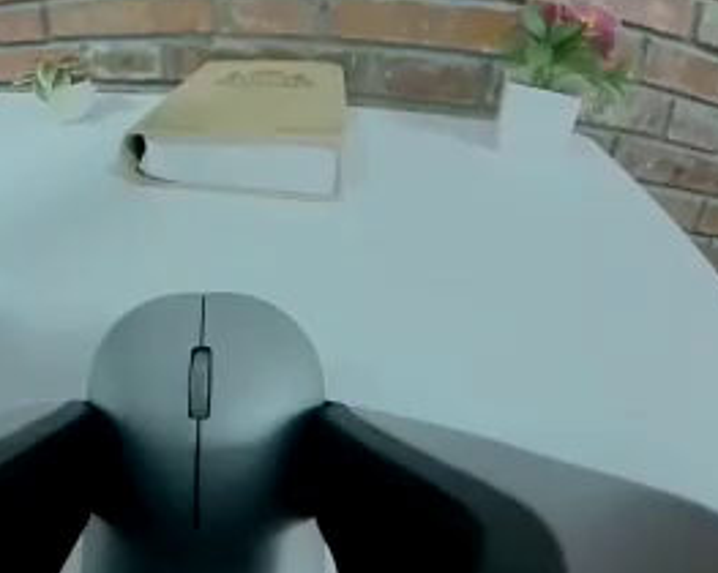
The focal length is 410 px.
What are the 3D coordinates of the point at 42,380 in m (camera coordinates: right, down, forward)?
(-0.131, 0.047, 0.143)

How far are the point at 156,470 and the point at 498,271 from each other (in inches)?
8.68

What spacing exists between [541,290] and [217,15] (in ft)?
1.321

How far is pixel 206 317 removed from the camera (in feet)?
0.351

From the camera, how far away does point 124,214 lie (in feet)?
0.779

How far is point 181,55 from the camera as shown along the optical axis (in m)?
0.394

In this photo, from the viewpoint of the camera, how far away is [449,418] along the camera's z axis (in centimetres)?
18.2

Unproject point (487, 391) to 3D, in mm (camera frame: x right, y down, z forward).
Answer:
(58, 47, 196)

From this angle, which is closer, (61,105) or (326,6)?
(61,105)

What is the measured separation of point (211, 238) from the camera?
23.6cm

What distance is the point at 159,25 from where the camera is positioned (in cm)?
36.7

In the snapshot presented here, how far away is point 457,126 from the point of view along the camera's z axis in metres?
0.432

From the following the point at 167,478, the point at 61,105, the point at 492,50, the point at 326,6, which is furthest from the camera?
the point at 492,50

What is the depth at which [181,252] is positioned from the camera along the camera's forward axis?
0.728 ft

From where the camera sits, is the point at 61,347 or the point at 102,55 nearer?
the point at 61,347

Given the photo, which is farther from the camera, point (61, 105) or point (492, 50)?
point (492, 50)

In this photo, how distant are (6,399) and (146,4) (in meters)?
0.439

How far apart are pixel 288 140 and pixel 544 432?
21.1 cm

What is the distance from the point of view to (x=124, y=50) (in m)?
0.381

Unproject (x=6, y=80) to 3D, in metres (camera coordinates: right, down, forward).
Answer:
(-0.477, -0.283, 0.383)

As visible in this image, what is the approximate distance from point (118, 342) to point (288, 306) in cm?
11.4

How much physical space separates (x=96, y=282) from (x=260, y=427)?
0.490 ft

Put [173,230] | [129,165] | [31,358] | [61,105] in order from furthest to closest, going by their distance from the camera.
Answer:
1. [61,105]
2. [129,165]
3. [173,230]
4. [31,358]
